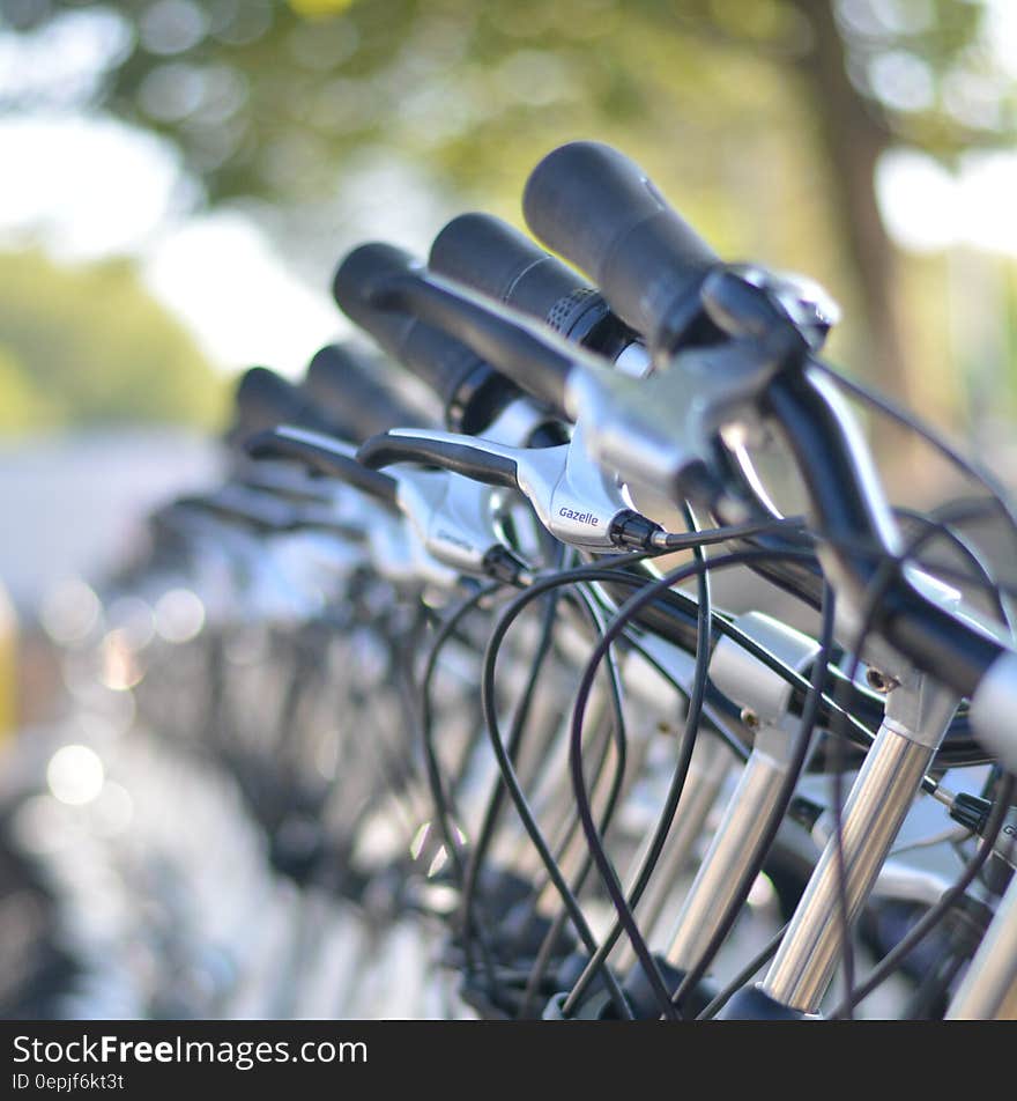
The black handlebar grip at (527, 280) is roughly 30 mm across.
The metal tube at (860, 869) measures 23 mm across.
At full length, the metal tube at (860, 869) measures close to 118 mm.
Relative to the camera, the metal tube at (860, 869) sits at a depth of 878 mm.
